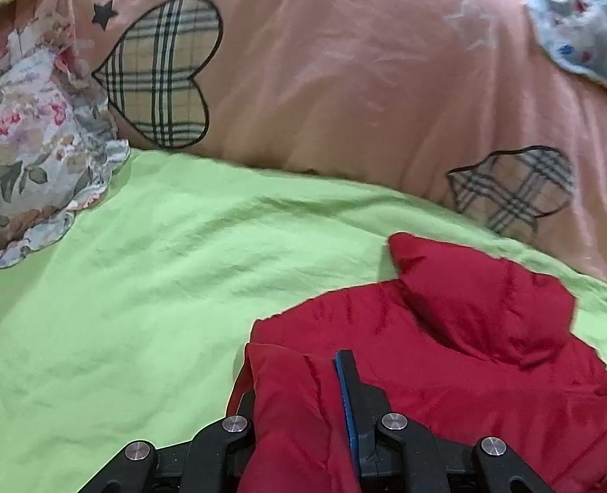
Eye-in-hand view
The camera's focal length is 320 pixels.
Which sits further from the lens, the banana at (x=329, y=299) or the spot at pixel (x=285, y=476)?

Not in frame.

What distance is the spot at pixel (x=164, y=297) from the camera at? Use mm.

261

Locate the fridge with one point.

Not in view.

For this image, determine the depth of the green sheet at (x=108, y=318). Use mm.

238

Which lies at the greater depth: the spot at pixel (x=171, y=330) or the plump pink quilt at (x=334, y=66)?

plump pink quilt at (x=334, y=66)

